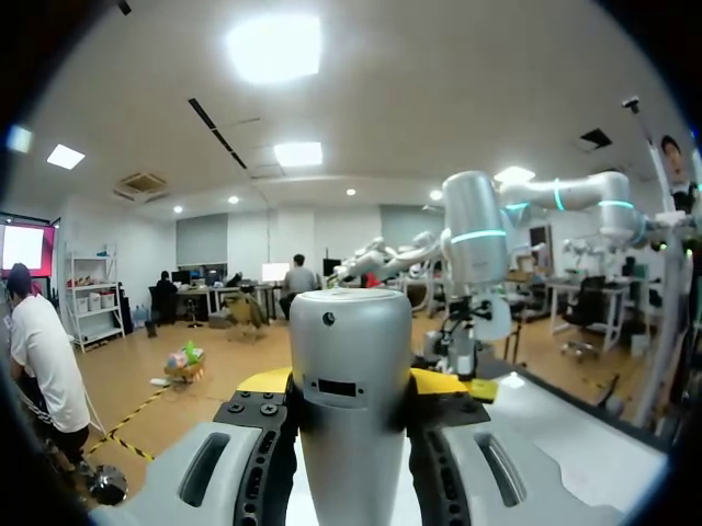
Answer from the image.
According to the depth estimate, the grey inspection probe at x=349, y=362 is 0.07 m from the camera.
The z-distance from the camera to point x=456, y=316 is 0.36 m.
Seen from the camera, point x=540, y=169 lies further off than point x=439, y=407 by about 2.75 m.
